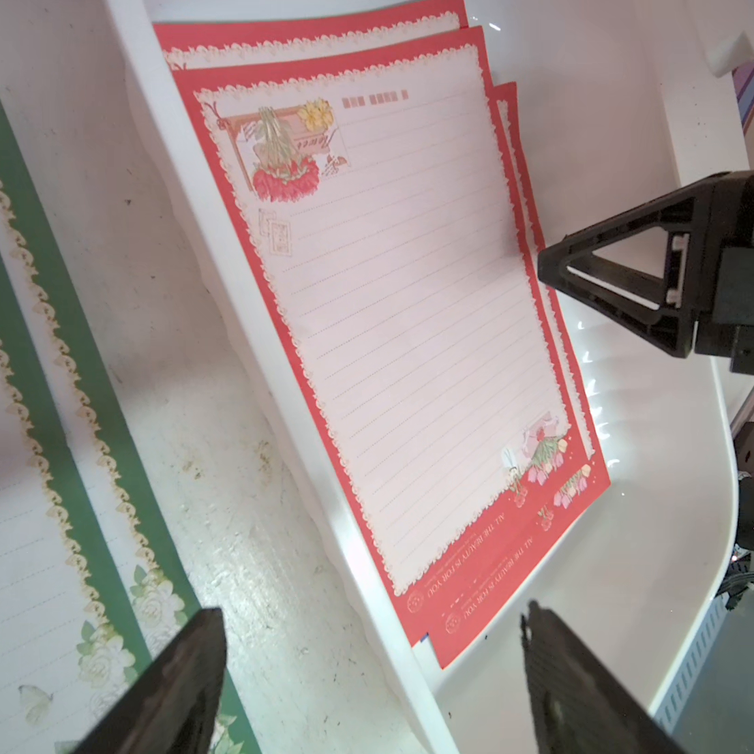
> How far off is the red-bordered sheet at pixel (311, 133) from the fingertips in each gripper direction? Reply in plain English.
Go 1.0in to the left, 3.4in up and 6.3in forward.
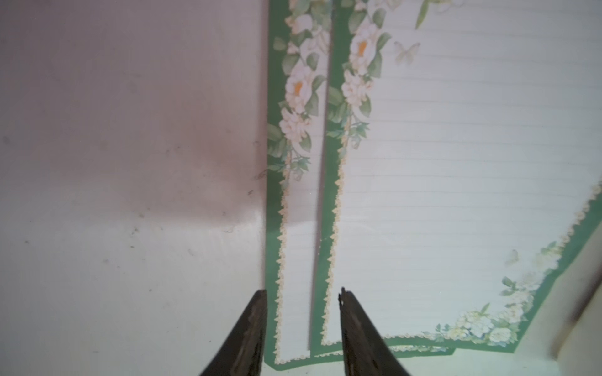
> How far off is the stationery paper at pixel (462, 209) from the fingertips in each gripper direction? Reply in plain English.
Go 3.9in to the right, 0.6in up and 1.9in forward.
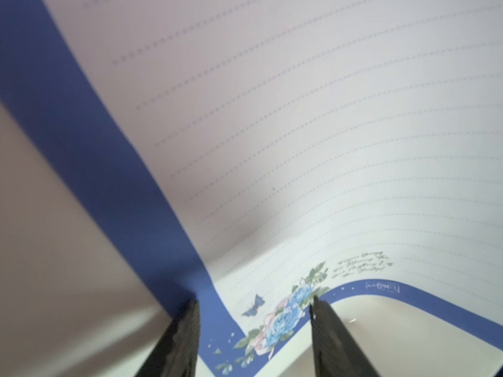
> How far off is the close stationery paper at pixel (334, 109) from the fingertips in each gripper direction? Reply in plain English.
Go 0.9in to the right, 2.5in up and 0.7in forward.
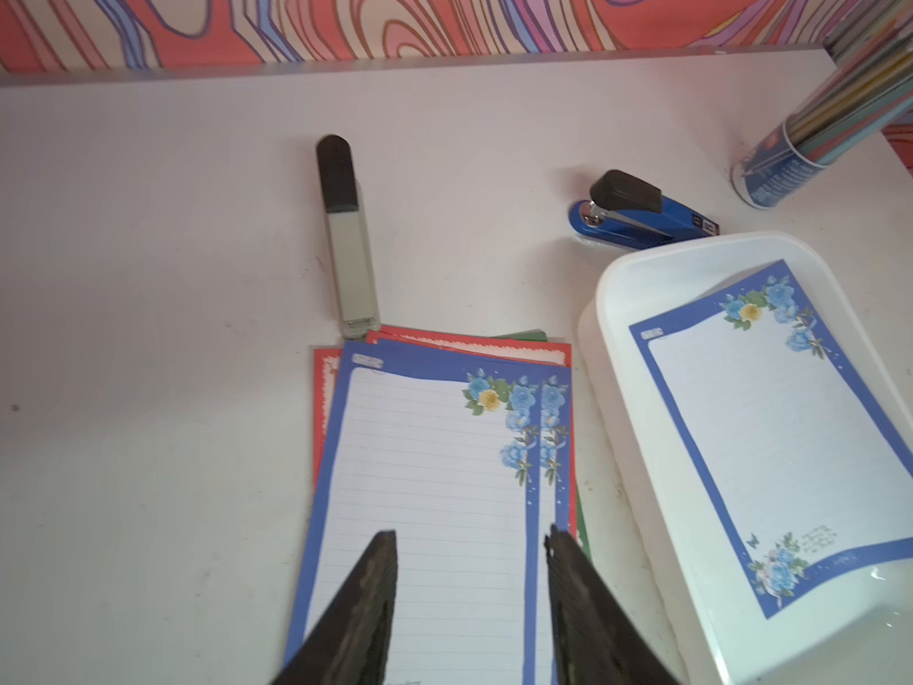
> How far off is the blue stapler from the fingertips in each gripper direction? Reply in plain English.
Go 6.0in to the right, 0.7in up and 12.7in forward.
